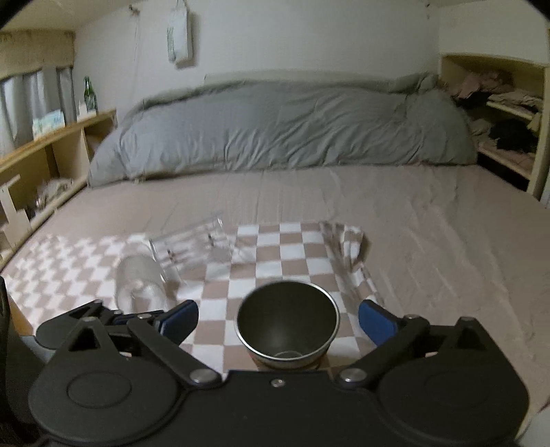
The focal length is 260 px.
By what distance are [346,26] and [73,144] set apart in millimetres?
1514

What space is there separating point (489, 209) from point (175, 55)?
1.491 meters

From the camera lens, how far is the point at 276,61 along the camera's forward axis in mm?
1087

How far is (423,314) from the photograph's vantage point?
384 mm

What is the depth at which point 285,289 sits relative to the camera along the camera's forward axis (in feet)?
0.729

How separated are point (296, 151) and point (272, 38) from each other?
0.682 meters

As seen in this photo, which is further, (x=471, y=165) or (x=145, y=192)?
(x=471, y=165)

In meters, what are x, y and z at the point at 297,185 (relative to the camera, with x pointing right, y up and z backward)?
(0.057, 0.177, -0.844)

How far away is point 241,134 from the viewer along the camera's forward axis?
3.108 ft

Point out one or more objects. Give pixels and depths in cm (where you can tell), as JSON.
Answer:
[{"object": "grey duvet", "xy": [275, 127], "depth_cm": 96.6}, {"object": "clear plastic box", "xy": [191, 244]}, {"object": "clear glass", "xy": [139, 285]}]

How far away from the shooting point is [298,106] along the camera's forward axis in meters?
1.026

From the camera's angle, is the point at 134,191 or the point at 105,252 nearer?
the point at 105,252

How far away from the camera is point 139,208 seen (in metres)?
0.756

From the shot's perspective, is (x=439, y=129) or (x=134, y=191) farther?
(x=439, y=129)

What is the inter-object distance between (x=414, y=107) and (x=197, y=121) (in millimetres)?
1062

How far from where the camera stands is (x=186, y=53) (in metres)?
0.945

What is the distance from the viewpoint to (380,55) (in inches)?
42.03

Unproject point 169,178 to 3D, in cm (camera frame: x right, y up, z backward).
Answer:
(-45.3, 24.2, -95.3)
